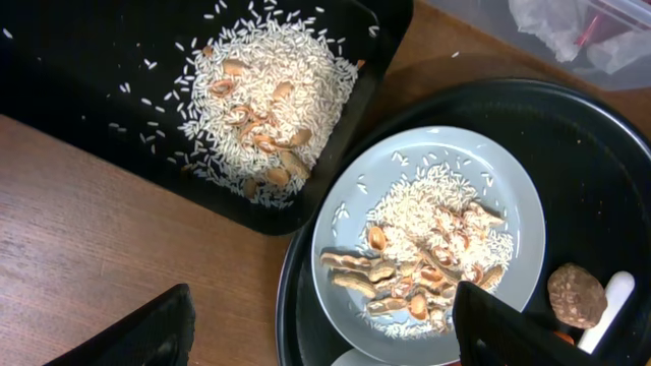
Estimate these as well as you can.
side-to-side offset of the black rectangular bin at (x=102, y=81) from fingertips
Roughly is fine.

0.15 m to the left

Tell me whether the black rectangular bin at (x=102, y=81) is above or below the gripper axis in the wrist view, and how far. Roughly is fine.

0.04 m up

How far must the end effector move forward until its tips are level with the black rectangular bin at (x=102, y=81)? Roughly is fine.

roughly 0.16 m

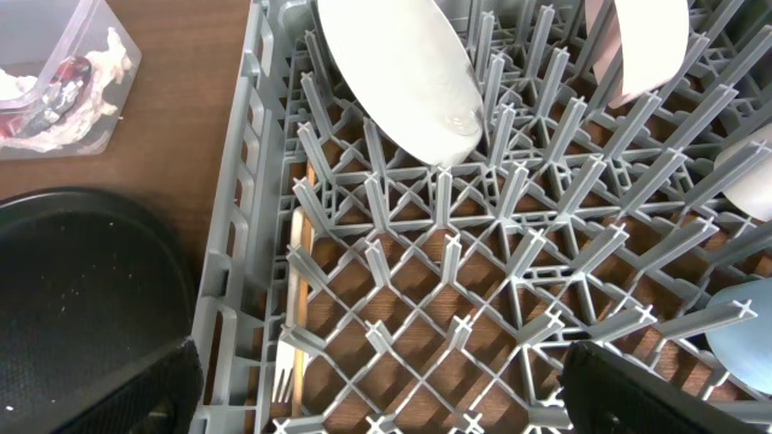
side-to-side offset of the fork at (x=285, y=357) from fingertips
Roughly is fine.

0.08 m to the left

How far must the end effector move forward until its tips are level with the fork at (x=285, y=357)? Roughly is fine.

roughly 0.16 m

